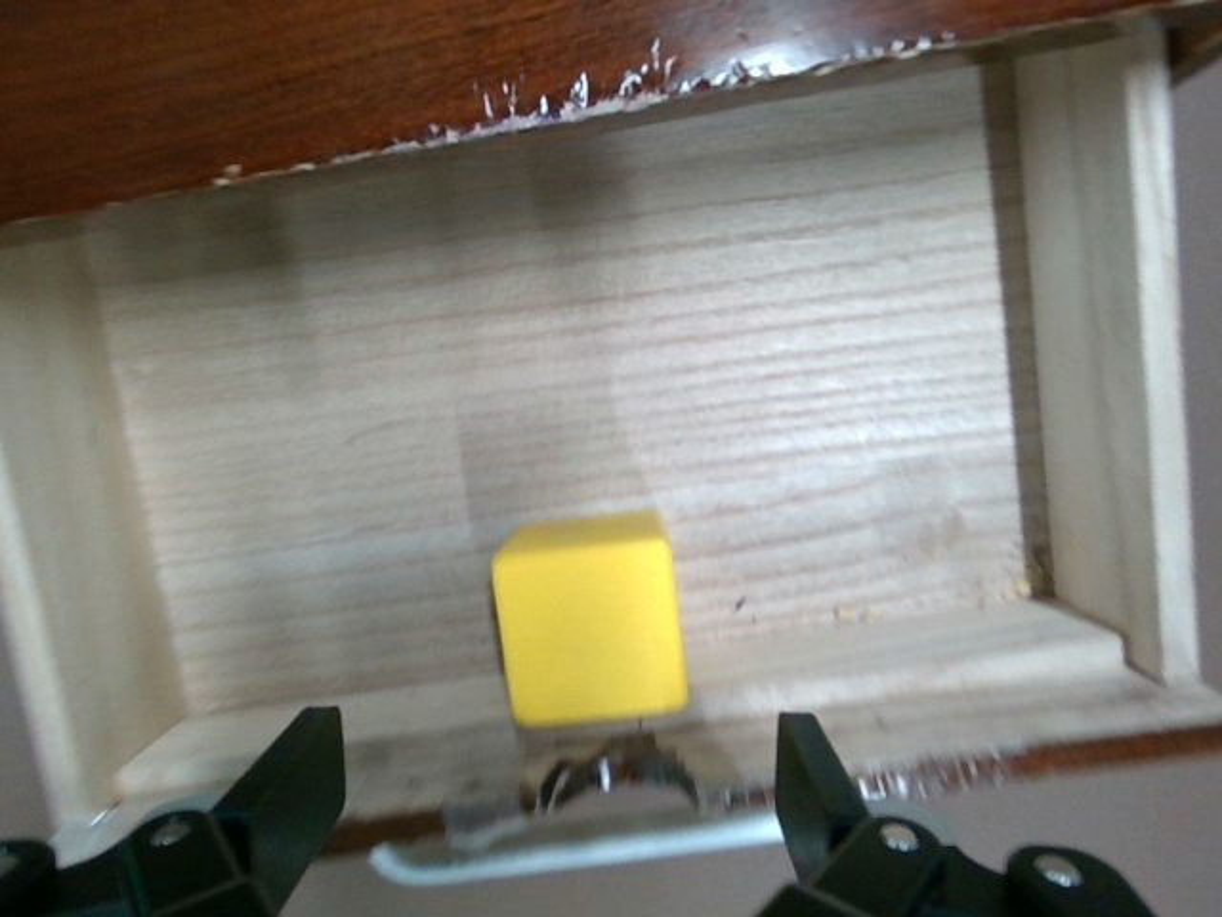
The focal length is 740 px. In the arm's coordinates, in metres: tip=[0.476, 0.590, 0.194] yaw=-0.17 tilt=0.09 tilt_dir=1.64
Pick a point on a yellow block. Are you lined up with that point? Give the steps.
Yellow block: pixel (589, 616)
Where the gripper would land: (578, 674)
Gap right in the picture ≈ 0.003 m
Gap up in the picture ≈ 0.016 m
Picture right, in the arm's axes = (cos(yaw), sin(yaw)) = (cos(-0.17), sin(-0.17)) = (0.986, -0.169)
Picture up, in the arm's axes = (-sin(yaw), cos(yaw)) = (0.169, 0.986)
Move = gap right · picture right + gap up · picture up = 0.003 · (0.986, -0.169) + 0.016 · (0.169, 0.986) = (0.006, 0.015) m
Target = tip + move = (0.476, 0.590) + (0.006, 0.015) = (0.482, 0.605) m
Distance to move = √(0.006² + 0.015²) = 0.016 m
Lined up (within 0.02 m)? 0.016 < 0.02, so yes
